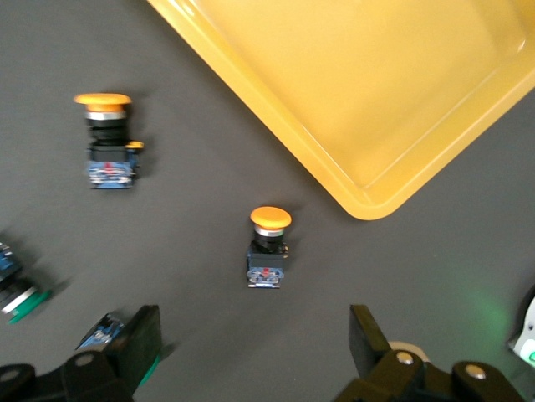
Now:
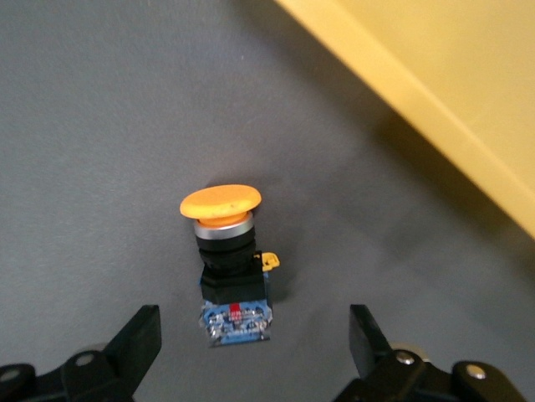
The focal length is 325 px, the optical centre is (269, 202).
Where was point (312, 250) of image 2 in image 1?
[165, 145]
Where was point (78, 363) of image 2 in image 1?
on the gripper
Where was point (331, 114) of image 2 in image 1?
[178, 57]
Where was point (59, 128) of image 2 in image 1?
out of view
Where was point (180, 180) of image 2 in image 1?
[79, 86]
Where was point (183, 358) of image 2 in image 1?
[77, 208]
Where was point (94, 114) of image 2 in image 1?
[20, 31]
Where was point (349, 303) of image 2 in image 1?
[189, 184]
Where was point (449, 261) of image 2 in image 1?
[254, 165]
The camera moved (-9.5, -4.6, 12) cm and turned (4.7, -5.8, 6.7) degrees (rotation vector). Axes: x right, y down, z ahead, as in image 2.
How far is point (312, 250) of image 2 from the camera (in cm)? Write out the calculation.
Same point in image 1: (165, 145)
Lens distortion: small
Corrected for the turn = (165, 145) rotated by (-4.7, 5.8, -6.7) degrees = (197, 183)
Shift in x = 197 - 312 = -115 px
Pixels from centre = 197 - 269 = -72 px
Depth = (focal length * move right - pixels from centre * move ahead) / shift = (325 * (-9.5) - (-72) * 12) / (-115) = (-3087.5 - (-864)) / (-115) = -2223.5 / (-115) = 19.3 cm
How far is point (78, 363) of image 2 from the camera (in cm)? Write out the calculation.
Same point in image 1: it moves with the camera, so can't triangulate
Depth by eye: about 10.4 cm
